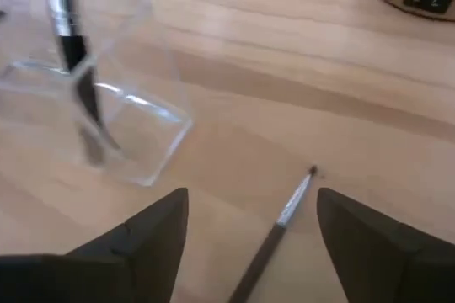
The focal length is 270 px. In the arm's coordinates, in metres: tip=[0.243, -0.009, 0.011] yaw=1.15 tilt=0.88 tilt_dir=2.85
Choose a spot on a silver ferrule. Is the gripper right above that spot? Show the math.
Silver ferrule: pixel (288, 210)
Spot straight below the gripper: (260, 222)
Error right in the image ≈ 0.014 m
Error up in the image ≈ 0.005 m
Image right, in the arm's axes = (cos(yaw), sin(yaw)) = (cos(1.15), sin(1.15)) = (0.408, 0.913)
Image up, in the arm's axes = (-sin(yaw), cos(yaw)) = (-0.913, 0.408)
Move = error right × image right + error up × image up = 0.014 × (0.408, 0.913) + 0.005 × (-0.913, 0.408) = (0.001, 0.015) m
Target = tip + move = (0.243, -0.009) + (0.001, 0.015) = (0.244, 0.006) m
Length of the move = √(0.001² + 0.015²) = 0.015 m
Lined up (within 0.02 m)? 0.015 < 0.02, so yes
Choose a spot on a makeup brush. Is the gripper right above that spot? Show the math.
Makeup brush: pixel (259, 263)
Spot straight below the gripper: (260, 222)
Error right in the image ≈ -0.002 m
Error up in the image ≈ -0.021 m
Image right, in the arm's axes = (cos(yaw), sin(yaw)) = (cos(1.15), sin(1.15)) = (0.408, 0.913)
Image up, in the arm's axes = (-sin(yaw), cos(yaw)) = (-0.913, 0.408)
Move = error right × image right + error up × image up = -0.002 × (0.408, 0.913) + (-0.021) × (-0.913, 0.408) = (0.018, -0.010) m
Target = tip + move = (0.243, -0.009) + (0.018, -0.010) = (0.261, -0.019) m
Length of the move = √(0.018² + (-0.010)²) = 0.021 m
Lined up (within 0.02 m)? 0.021 ≥ 0.02, so no
